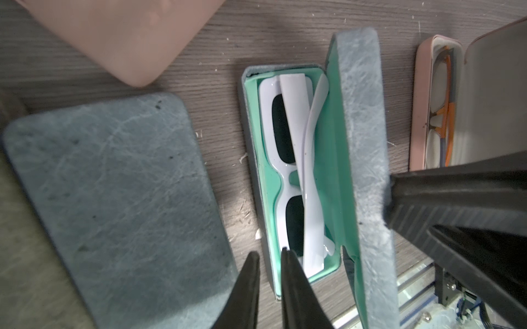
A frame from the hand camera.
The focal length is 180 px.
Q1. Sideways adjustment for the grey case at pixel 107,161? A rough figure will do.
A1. Just about 7 centimeters left.

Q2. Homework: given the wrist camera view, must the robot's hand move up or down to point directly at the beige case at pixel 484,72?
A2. That's a move up.

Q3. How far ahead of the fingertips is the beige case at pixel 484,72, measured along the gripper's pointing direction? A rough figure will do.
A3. 15 centimeters from the fingertips.

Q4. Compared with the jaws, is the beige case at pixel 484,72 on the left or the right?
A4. It's right for the beige case at pixel 484,72.

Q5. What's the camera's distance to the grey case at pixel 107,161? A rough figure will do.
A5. It's 8 centimeters away.

